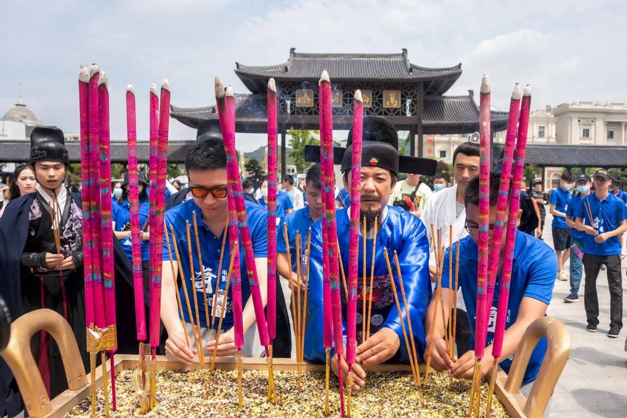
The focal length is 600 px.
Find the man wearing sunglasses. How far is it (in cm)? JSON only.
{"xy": [210, 247], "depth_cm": 213.0}
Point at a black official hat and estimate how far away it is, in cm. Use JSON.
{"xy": [377, 151], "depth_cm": 181.4}
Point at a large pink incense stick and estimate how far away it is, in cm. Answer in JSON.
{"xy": [482, 223], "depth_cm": 139.3}
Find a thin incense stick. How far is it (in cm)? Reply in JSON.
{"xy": [298, 310], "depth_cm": 170.4}
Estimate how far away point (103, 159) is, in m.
1.399
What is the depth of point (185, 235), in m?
2.123
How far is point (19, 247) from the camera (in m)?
2.536
